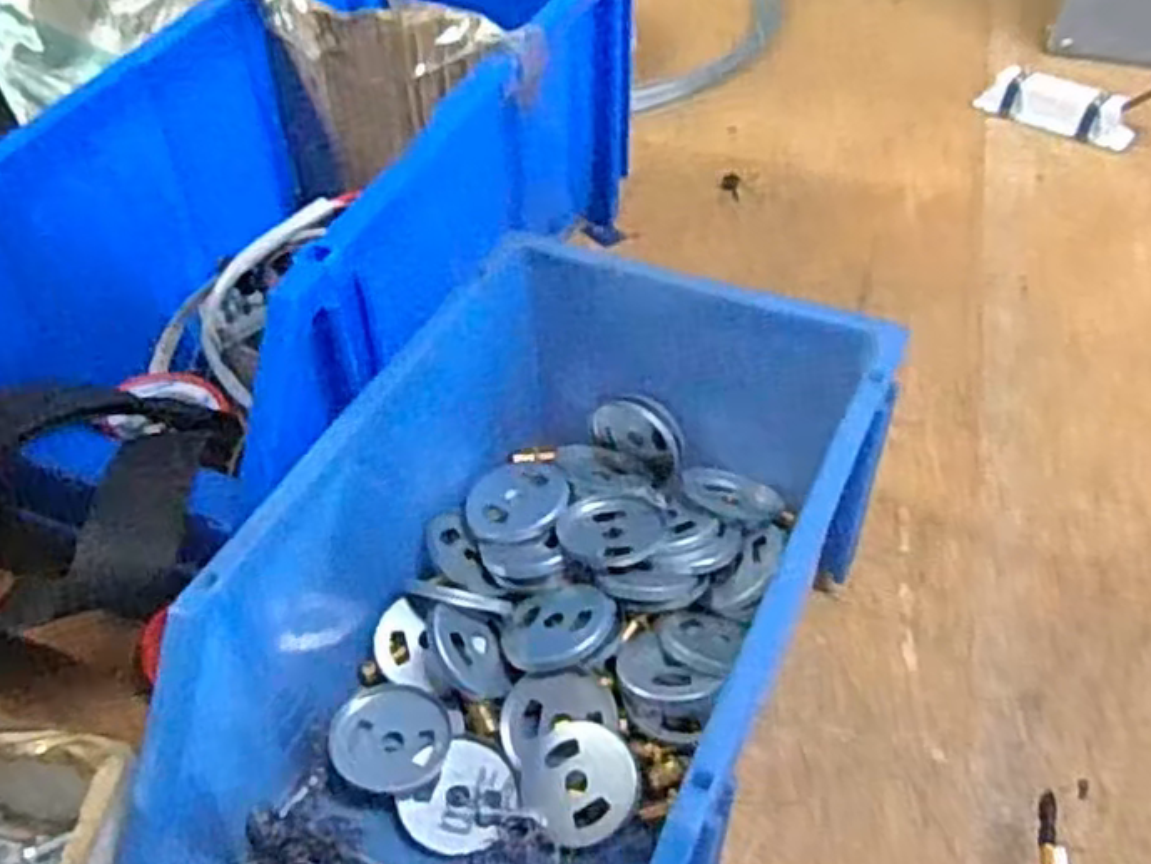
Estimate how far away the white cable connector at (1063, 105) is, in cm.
79.2
